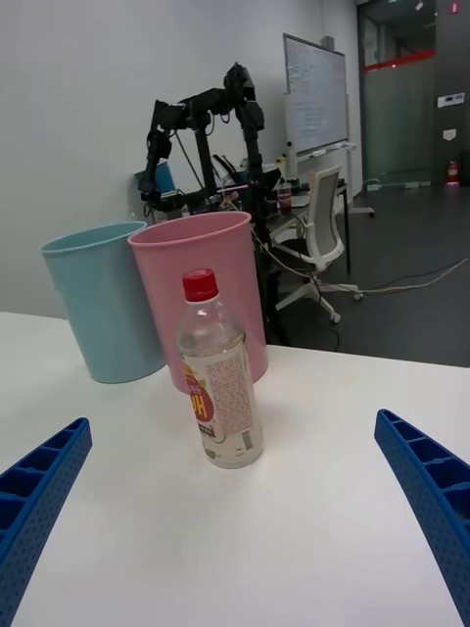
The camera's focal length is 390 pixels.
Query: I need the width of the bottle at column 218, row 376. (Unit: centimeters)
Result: Around 6.4 cm
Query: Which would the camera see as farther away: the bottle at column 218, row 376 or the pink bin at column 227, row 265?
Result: The pink bin
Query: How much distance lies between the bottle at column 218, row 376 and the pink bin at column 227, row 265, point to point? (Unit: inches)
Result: Around 6.0 in
